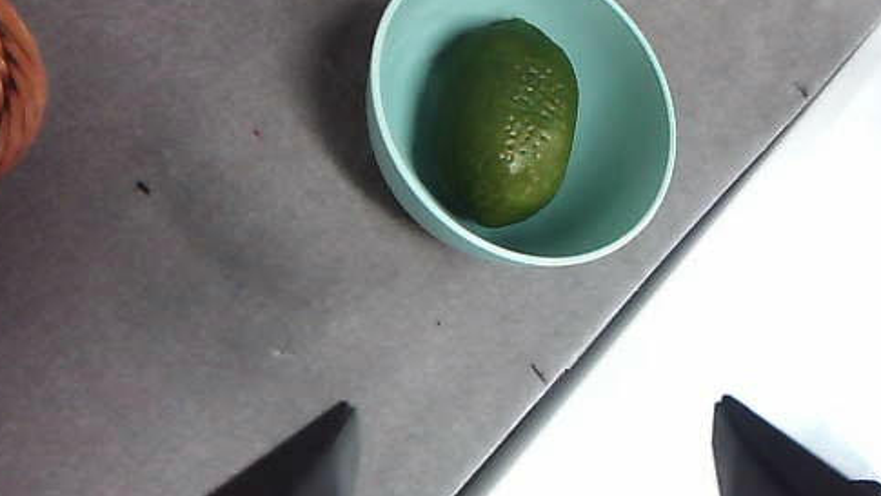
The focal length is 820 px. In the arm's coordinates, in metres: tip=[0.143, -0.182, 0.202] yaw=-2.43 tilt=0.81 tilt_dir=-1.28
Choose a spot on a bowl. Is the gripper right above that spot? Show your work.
Bowl: at (616, 182)
Spot straight below the gripper: (329, 488)
Offset right in the picture ≈ 0.093 m
Offset up in the picture ≈ 0.113 m
Picture right, in the arm's axes = (cos(yaw), sin(yaw)) = (cos(-2.43), sin(-2.43)) = (-0.757, -0.653)
Picture up, in the arm's axes = (-sin(yaw), cos(yaw)) = (0.653, -0.757)
Move = offset right × picture right + offset up × picture up = 0.093 × (-0.757, -0.653) + 0.113 × (0.653, -0.757) = (0.003, -0.146) m
Target = tip + move = (0.143, -0.182) + (0.003, -0.146) = (0.146, -0.328) m
Length of the move = √(0.003² + (-0.146)²) = 0.146 m
Lined up (within 0.02 m)? 0.146 ≥ 0.02, so no
